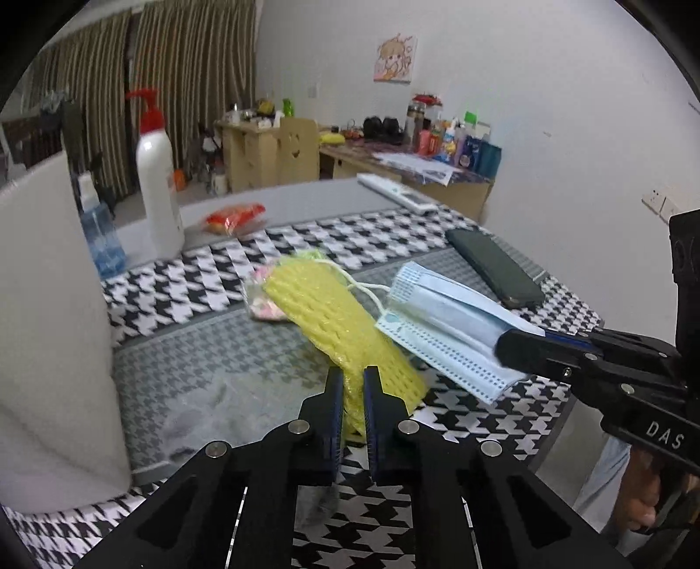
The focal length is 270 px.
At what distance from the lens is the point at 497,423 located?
162 millimetres

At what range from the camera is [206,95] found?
222.7 cm

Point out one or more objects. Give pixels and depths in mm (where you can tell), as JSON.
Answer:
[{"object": "orange packet", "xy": [234, 216], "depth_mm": 298}, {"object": "blue spray bottle", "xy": [101, 236]}, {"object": "remote", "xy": [398, 192], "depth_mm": 449}, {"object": "white slab", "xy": [53, 328]}, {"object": "white pump bottle", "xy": [158, 183], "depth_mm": 198}, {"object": "pale blue face mask", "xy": [442, 323], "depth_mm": 137}]

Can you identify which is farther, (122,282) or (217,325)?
(122,282)

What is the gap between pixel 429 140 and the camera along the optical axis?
3.176 feet

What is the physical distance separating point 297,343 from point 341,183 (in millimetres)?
407

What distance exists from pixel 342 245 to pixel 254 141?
163.3 cm

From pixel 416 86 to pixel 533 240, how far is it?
951mm

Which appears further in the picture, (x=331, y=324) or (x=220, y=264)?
(x=220, y=264)

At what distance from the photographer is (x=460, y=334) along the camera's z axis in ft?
0.432

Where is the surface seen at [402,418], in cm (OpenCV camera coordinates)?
(1.7, 3.9, 8.7)

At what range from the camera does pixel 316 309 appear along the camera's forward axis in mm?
122

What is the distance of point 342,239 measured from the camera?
327mm

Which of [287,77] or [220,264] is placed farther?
[287,77]

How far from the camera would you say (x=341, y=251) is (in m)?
0.304

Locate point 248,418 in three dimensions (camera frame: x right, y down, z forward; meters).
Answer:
(-0.060, 0.066, 0.137)

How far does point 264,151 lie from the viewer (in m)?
1.430

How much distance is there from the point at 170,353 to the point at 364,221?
0.302m
